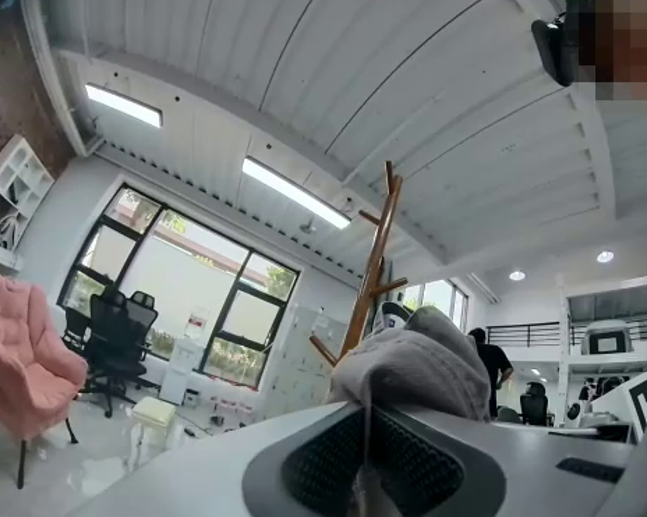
1. Would the bare peg at 373,218 be more than 1 m from the camera in this shot? Yes or no?
No.
2. What depth does the camera see pixel 491,163 at? A rough figure will do.
The depth of pixel 491,163 is 1.4 m.
3. Checking: how far is pixel 350,236 from my camera right now? A rough figure will do.
Pixel 350,236 lies at roughly 3.1 m from the camera.
